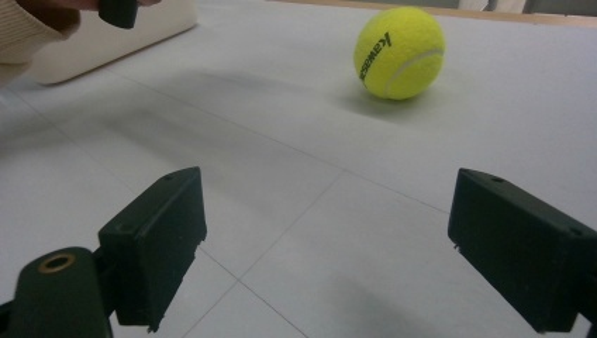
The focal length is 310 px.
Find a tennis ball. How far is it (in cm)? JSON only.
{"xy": [400, 45], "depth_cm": 20.6}
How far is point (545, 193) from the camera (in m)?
0.164
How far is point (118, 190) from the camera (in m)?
0.206
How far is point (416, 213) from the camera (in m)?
0.165
